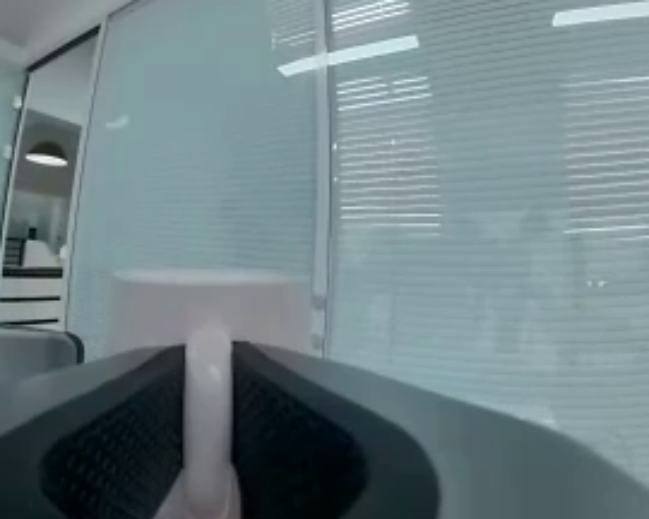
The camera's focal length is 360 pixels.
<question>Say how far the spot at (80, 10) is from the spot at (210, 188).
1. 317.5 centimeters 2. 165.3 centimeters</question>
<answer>2.</answer>
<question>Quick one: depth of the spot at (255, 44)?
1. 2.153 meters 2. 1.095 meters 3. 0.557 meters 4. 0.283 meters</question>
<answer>2.</answer>
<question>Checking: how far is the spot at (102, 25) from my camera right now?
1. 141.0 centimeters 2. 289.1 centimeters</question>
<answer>1.</answer>
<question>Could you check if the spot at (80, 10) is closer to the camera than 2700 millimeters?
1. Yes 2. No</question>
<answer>1.</answer>
